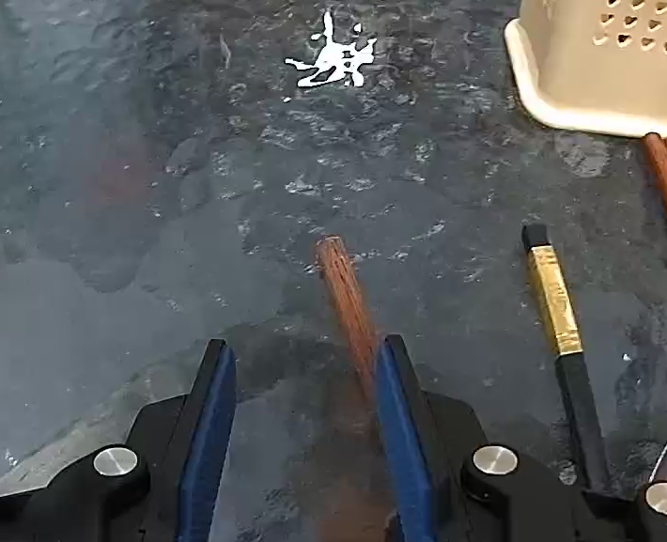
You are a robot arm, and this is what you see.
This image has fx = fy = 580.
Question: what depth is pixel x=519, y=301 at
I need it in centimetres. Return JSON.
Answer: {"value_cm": 15.2}

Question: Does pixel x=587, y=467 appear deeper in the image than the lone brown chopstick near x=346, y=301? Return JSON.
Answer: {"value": false}

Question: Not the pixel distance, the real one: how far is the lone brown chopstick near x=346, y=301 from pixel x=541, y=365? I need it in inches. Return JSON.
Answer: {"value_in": 2.1}

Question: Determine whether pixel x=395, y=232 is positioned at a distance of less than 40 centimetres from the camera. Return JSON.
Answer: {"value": true}

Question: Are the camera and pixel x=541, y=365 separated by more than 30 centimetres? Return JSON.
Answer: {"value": false}

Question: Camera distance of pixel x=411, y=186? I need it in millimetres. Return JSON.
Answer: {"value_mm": 172}

